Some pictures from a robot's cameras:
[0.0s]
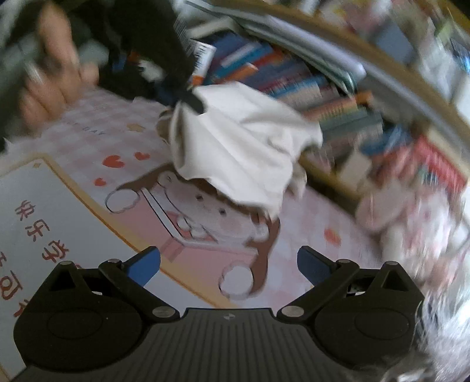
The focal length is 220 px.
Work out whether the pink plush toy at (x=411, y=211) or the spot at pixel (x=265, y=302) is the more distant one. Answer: The pink plush toy at (x=411, y=211)
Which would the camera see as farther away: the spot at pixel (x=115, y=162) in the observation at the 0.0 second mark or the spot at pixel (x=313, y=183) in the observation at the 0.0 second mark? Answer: The spot at pixel (x=313, y=183) in the observation at the 0.0 second mark
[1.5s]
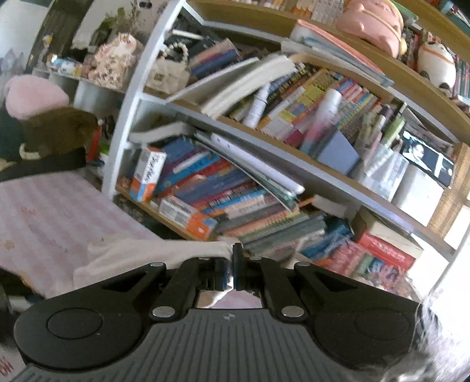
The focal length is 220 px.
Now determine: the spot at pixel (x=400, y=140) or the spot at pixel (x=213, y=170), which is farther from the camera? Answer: The spot at pixel (x=213, y=170)
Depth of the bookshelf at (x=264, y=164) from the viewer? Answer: Approximately 411 mm
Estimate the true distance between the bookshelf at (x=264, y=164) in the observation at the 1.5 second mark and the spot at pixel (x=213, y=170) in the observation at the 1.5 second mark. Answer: Approximately 178 mm
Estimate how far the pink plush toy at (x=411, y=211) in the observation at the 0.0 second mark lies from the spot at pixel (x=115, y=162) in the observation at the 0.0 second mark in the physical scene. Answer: Approximately 501 mm
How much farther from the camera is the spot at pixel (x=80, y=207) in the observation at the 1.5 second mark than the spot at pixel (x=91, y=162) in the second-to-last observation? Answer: 209 mm
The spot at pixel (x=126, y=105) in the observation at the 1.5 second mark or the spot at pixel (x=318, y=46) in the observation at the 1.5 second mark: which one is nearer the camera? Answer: The spot at pixel (x=318, y=46) in the observation at the 1.5 second mark
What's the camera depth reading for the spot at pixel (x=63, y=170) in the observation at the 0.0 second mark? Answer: Approximately 222 mm
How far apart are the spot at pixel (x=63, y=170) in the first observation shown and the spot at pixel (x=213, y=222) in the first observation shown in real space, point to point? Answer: Approximately 210 mm
